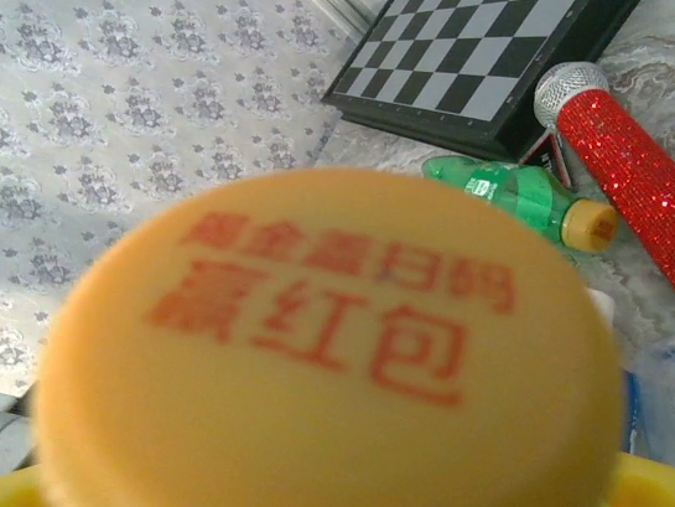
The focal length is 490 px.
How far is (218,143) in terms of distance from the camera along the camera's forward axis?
677 millimetres

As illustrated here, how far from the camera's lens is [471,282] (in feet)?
0.20

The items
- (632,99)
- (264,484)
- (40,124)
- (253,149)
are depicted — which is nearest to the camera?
(264,484)

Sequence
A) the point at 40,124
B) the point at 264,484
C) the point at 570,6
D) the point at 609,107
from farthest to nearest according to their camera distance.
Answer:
the point at 40,124, the point at 570,6, the point at 609,107, the point at 264,484

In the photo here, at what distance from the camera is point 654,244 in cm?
26.1

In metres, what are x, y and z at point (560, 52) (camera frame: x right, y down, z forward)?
(0.174, -0.157, 0.382)

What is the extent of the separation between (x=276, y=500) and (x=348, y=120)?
669mm

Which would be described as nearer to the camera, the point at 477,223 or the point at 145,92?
the point at 477,223

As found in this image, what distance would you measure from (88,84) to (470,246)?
0.64 metres

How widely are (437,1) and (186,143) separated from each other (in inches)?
14.20

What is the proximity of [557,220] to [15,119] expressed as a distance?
579mm

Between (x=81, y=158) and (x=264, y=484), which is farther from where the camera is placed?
(x=81, y=158)

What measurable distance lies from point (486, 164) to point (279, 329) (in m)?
0.33

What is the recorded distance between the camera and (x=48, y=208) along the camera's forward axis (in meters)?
0.58

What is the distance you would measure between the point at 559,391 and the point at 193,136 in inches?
26.31

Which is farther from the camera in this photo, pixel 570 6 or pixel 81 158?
pixel 81 158

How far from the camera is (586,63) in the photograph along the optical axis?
347 millimetres

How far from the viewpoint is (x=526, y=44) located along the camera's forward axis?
40.6 cm

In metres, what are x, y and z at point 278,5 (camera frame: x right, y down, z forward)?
(-0.084, -0.349, 0.687)

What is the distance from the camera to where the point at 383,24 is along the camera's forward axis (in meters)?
0.65

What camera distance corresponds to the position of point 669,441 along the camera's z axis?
206mm

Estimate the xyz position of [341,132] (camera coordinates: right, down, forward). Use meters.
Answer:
(0.005, -0.170, 0.684)

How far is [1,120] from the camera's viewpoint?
0.54 meters
